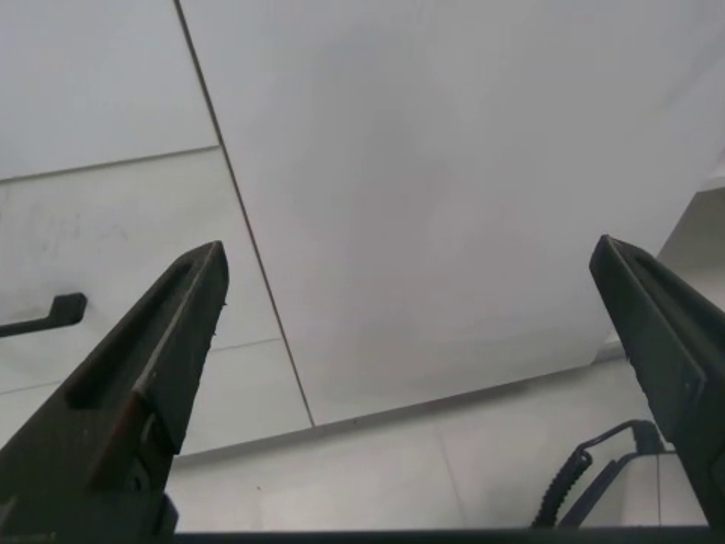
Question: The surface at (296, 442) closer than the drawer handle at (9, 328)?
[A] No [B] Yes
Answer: A

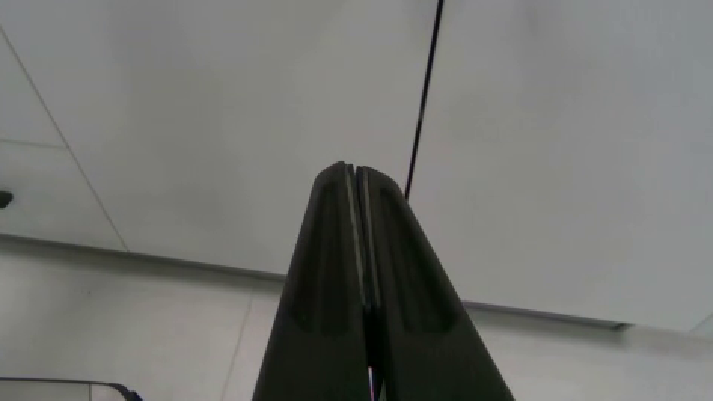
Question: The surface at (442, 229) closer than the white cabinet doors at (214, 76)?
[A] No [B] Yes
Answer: A

